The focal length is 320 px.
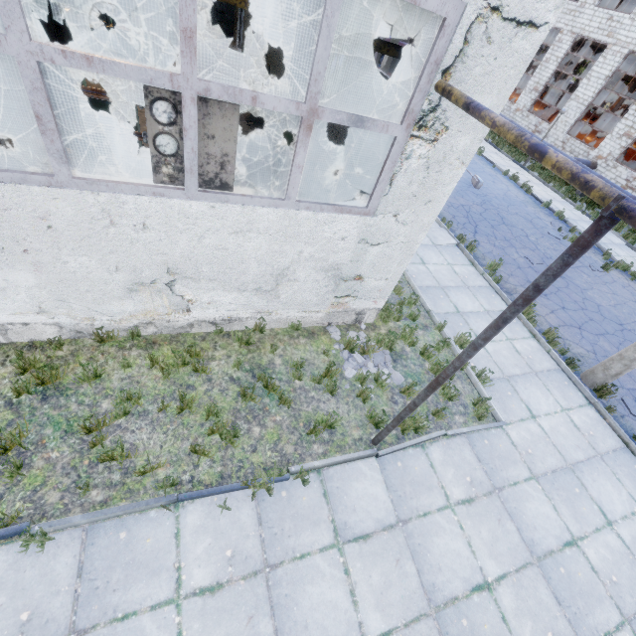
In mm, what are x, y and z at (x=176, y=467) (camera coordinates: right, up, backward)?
(-1971, -2082, -4426)

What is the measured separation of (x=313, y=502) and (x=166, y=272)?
400cm

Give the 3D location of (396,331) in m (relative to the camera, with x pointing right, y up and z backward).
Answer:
(1.82, -0.31, -7.43)

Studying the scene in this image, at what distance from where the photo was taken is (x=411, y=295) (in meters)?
8.52

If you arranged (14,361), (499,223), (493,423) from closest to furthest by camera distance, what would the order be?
(14,361) < (493,423) < (499,223)

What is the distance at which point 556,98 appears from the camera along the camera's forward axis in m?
31.6

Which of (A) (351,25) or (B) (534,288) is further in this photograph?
(A) (351,25)

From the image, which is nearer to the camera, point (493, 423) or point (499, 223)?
point (493, 423)

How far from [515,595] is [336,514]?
9.08 ft

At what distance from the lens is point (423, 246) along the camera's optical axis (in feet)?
34.3

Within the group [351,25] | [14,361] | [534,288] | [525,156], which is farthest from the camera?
[351,25]

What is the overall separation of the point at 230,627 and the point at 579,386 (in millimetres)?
8688

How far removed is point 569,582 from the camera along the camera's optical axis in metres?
4.81

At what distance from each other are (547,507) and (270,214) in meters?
6.73

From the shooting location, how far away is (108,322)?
519 cm

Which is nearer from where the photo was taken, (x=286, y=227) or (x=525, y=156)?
(x=286, y=227)

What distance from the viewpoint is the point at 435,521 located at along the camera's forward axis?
488 centimetres

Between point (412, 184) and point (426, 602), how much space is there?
5.76 m

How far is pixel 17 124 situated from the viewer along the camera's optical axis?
7.09 metres

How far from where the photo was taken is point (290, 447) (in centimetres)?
502

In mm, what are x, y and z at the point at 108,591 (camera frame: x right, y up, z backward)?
(-2289, -2996, -3480)

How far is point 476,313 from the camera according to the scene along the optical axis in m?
8.77

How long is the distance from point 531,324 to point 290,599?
8670 mm
